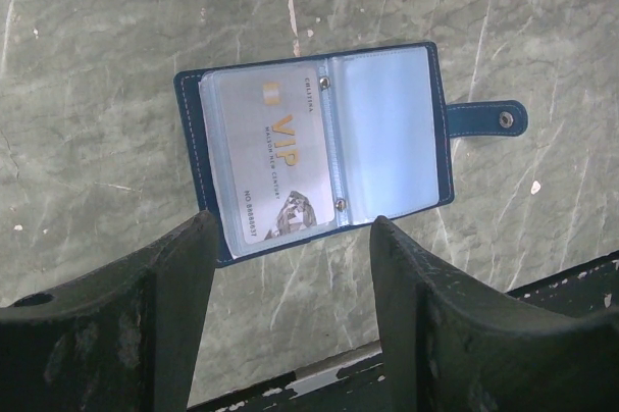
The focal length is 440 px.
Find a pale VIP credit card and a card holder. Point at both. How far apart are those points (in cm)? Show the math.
Pale VIP credit card: pixel (271, 95), depth ≈ 22.8 cm
Card holder: pixel (322, 131), depth ≈ 24.1 cm
Offset in the image plane ≈ 3.2 cm
Depth offset = 24.1 - 22.8 = 1.3 cm
Distance = √(offset in the image plane² + depth offset²) = √(3.2² + 1.3²) = 3.5 cm
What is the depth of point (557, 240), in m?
0.34
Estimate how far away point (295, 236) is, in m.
0.24
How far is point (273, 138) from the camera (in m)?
0.23
